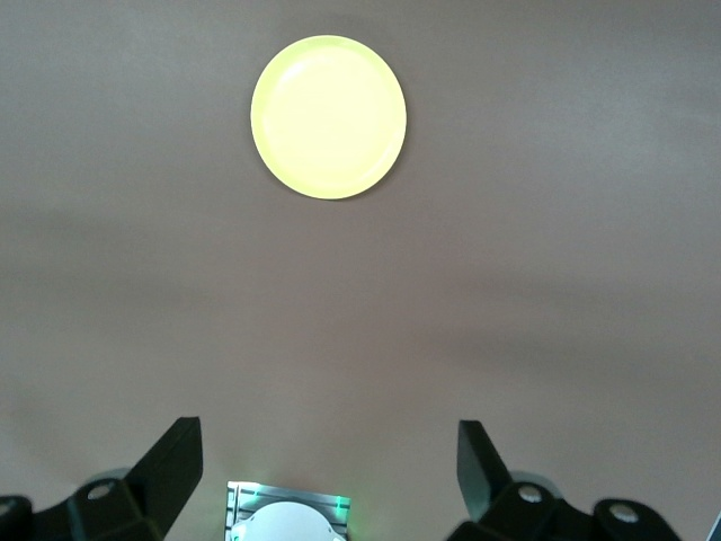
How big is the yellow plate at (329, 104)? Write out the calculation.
Actual size ≈ 18.6 cm
Edge pixels: (328, 36), (328, 198)
Apparent size = 198 − 36 = 162 px
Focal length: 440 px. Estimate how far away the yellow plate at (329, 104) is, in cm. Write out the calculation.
Distance from the camera = focal length × actual size ÷ apparent size = 440 × 18.6 ÷ 162 = 50.5 cm
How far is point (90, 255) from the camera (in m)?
0.589
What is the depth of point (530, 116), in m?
0.525
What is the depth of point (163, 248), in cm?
58.4
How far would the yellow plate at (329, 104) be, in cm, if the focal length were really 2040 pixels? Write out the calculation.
Distance from the camera = focal length × actual size ÷ apparent size = 2040 × 18.6 ÷ 162 = 234.2 cm
